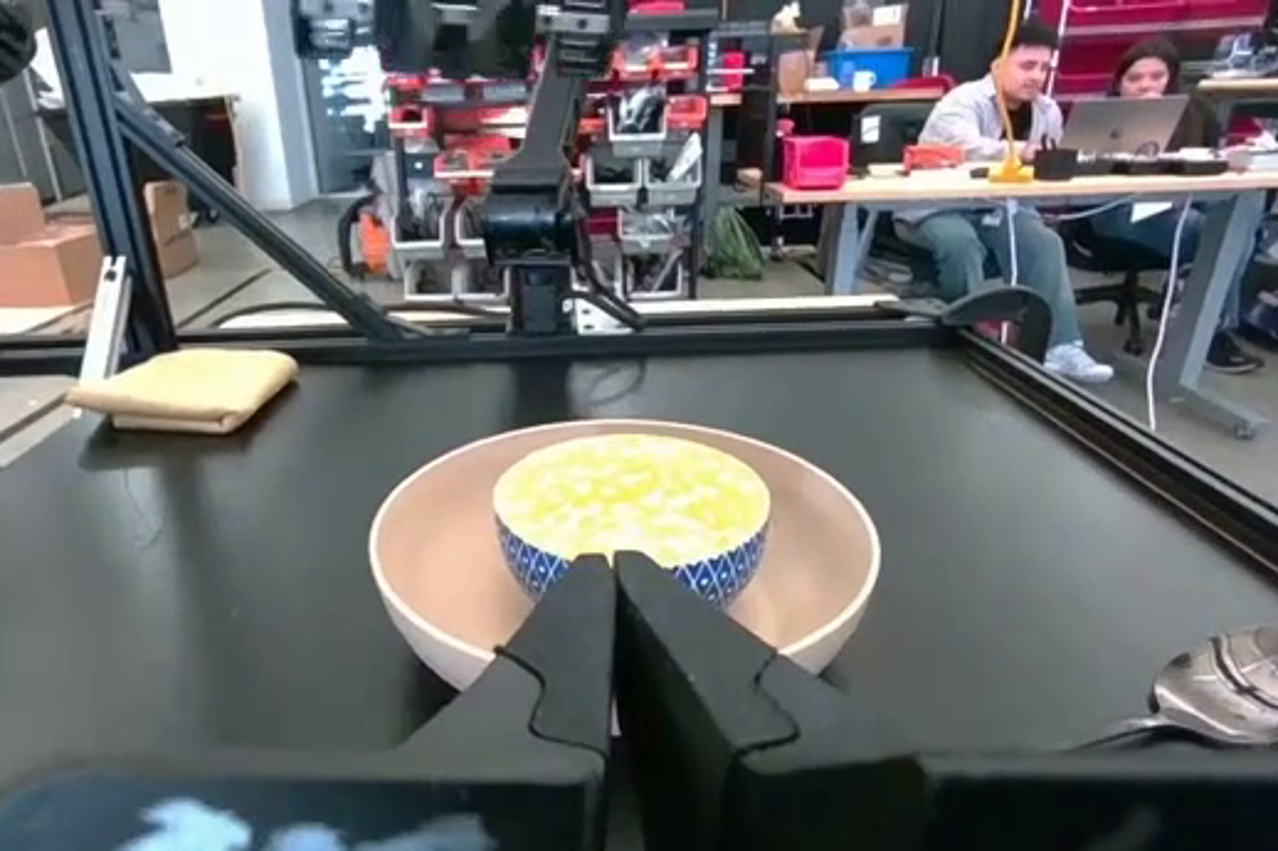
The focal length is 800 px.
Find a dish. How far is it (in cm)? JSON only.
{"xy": [630, 504], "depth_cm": 34.1}
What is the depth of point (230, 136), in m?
4.885
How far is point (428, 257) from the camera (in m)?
2.286
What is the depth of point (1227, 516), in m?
0.414
